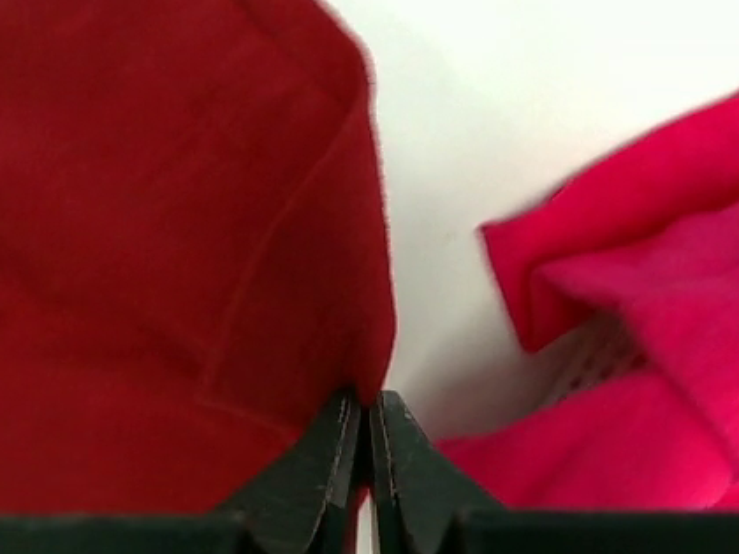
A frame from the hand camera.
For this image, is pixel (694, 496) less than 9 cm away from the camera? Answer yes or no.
No.

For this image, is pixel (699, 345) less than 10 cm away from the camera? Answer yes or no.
No.

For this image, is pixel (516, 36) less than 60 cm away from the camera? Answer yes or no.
Yes.

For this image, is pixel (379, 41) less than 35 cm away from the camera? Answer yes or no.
Yes.

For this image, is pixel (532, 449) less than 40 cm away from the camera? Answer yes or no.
Yes.

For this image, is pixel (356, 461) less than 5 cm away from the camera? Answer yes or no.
No.

